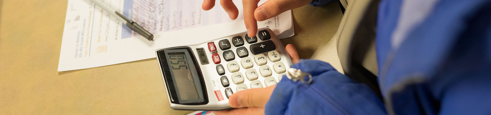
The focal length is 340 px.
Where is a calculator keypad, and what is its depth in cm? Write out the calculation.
Location: (248, 61)
Edge pixels: (212, 59), (284, 64)
Span in pixels = √((284 - 212)² + (64 - 59)²) = 72 px
Real span ≈ 8.0 cm
Depth = focal length · real span / span in pixels = 340 · 8.0 / 72 = 37.8 cm
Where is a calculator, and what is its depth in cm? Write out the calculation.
Location: (221, 69)
Edge pixels: (164, 83), (288, 52)
Span in pixels = √((288 - 164)² + (83 - 52)²) = 128 px
Real span ≈ 14.2 cm
Depth = focal length · real span / span in pixels = 340 · 14.2 / 128 = 37.7 cm
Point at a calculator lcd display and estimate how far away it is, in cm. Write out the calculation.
Location: (182, 76)
Edge pixels: (169, 48), (196, 104)
Span in pixels = √((196 - 169)² + (104 - 48)²) = 62 px
Real span ≈ 6.8 cm
Depth = focal length · real span / span in pixels = 340 · 6.8 / 62 = 37.3 cm
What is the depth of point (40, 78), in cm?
43.2
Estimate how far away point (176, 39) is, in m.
0.45
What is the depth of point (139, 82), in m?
0.40
